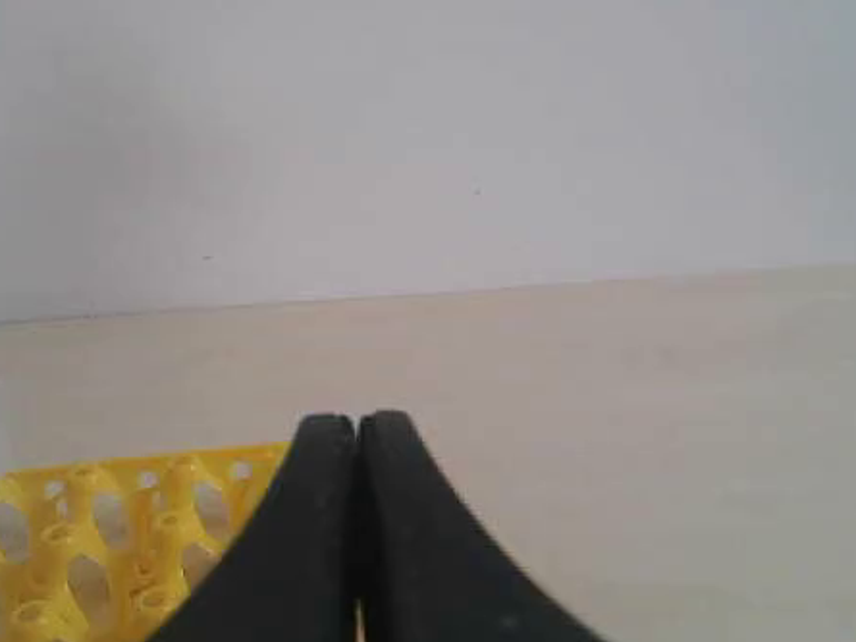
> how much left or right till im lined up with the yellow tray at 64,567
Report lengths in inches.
4.3 inches to the left.
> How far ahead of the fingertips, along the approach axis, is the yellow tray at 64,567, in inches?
~8.2 inches.
